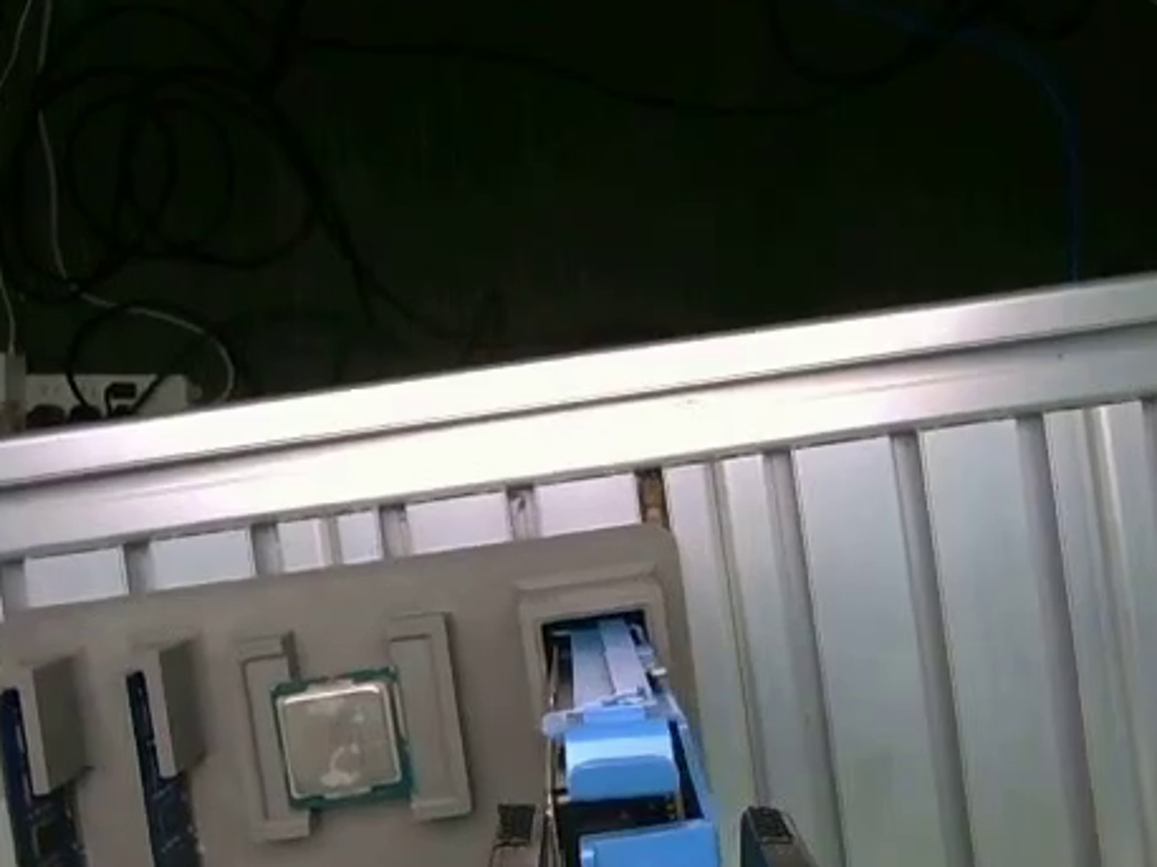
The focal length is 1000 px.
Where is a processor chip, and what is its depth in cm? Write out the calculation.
Location: (337, 721)
Opposite edges: (281, 748), (399, 729)
Span in pixels = sqrt((399 - 281)**2 + (748 - 729)**2) = 120 px
Real span ~ 3.4 cm
Distance = focal length * real span / span in pixels = 1000 * 3.4 / 120 = 28.3 cm
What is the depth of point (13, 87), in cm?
113.7
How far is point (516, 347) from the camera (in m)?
1.138
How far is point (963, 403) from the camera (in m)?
0.308
